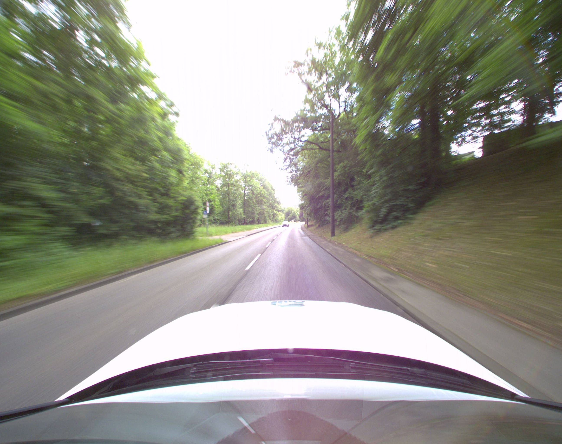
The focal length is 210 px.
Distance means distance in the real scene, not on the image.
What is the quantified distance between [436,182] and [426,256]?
6.11 metres

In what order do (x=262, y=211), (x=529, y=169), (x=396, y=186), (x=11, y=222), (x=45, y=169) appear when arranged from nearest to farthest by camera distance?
(x=11, y=222) → (x=529, y=169) → (x=45, y=169) → (x=396, y=186) → (x=262, y=211)

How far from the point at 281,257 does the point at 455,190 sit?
25.4 feet

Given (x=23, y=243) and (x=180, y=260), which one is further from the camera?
(x=180, y=260)

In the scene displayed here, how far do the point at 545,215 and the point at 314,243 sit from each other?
10.5m

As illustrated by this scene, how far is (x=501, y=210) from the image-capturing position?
5562mm

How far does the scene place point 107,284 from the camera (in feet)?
17.3

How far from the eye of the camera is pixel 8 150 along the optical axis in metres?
6.12

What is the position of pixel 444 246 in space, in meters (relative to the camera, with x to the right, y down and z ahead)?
(4.49, 0.72, 5.93)

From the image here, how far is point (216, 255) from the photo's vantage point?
991 centimetres

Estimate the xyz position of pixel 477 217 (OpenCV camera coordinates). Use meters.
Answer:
(5.57, -0.09, 6.08)

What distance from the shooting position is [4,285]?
434cm

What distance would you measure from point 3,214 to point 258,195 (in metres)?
56.4

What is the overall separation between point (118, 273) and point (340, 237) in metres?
12.1

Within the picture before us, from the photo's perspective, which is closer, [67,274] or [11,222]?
[67,274]

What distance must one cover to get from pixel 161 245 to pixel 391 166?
36.2 ft

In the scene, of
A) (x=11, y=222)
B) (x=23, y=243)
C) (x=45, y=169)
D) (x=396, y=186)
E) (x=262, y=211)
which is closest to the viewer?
(x=23, y=243)

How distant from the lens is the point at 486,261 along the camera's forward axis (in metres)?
4.33

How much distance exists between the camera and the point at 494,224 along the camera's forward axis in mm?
5377

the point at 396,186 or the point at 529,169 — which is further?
the point at 396,186

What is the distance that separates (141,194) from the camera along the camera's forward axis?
932 cm

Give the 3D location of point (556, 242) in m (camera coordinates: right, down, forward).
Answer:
(4.85, 0.39, 3.75)

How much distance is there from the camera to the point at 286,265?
24.1 feet
